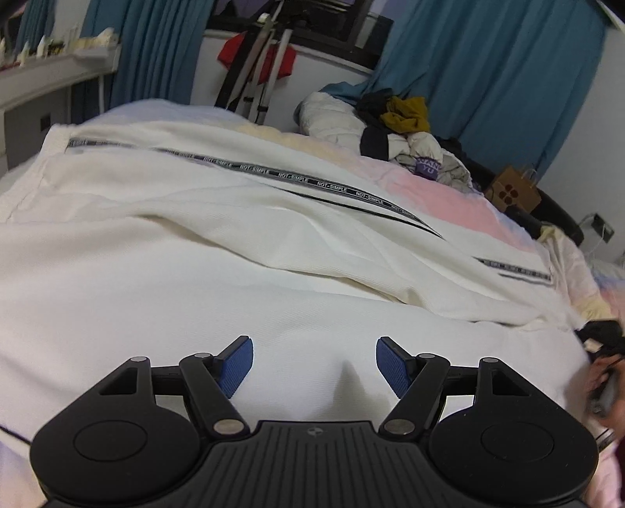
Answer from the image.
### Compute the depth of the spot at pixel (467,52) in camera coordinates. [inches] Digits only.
46.3

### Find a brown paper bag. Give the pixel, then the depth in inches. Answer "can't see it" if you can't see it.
(513,194), 55.9 inches

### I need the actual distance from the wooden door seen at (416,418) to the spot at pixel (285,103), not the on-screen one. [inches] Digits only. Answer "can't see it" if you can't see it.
can't see it

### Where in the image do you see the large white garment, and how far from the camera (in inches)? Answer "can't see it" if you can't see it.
(187,249), 9.2 inches

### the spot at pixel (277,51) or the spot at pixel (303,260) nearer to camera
spot at pixel (303,260)

